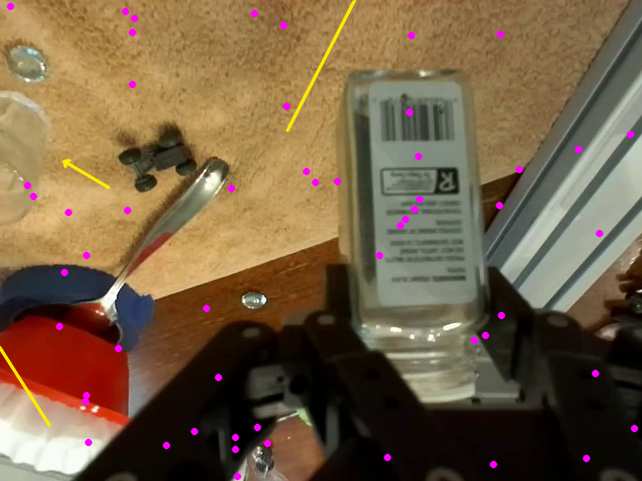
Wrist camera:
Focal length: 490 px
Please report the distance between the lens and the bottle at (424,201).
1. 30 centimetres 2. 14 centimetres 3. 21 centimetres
2
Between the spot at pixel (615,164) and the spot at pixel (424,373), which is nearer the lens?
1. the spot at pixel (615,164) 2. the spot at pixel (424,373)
2
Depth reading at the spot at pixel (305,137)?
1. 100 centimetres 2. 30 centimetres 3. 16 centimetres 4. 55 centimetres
2
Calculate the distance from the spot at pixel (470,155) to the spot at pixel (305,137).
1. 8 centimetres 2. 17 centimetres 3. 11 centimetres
2
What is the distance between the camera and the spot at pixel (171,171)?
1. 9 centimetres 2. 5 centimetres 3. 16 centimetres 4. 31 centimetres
4
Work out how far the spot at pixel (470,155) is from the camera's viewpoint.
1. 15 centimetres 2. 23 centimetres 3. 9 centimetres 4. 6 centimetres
1
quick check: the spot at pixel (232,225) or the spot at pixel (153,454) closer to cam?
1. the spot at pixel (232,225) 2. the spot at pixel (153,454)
2
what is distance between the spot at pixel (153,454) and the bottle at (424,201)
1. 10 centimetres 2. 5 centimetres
1
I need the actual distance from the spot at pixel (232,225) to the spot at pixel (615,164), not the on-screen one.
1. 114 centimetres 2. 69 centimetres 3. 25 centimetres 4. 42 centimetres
3
